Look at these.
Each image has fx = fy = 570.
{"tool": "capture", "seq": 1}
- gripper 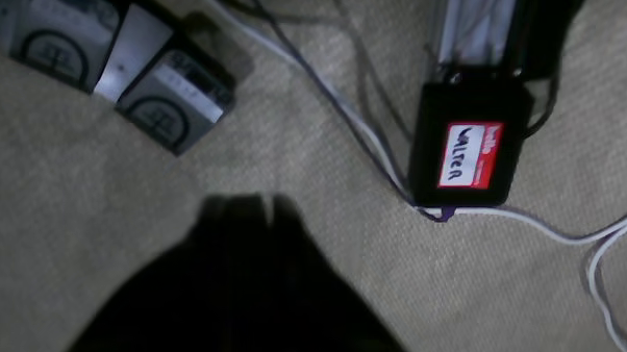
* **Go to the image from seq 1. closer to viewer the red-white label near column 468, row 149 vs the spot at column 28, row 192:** the red-white label near column 468, row 149
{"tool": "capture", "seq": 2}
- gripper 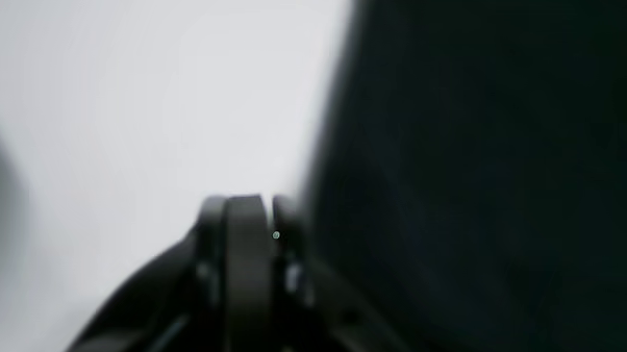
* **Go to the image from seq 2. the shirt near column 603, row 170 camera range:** 23.5 centimeters
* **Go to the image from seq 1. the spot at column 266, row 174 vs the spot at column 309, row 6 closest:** the spot at column 309, row 6
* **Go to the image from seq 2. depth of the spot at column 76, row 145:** 21.7 centimeters
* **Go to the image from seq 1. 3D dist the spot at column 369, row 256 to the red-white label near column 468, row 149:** 25.7 centimeters
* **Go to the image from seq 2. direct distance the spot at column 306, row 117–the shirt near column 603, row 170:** 11.6 centimeters
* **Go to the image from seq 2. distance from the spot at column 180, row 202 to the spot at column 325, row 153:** 5.9 centimeters
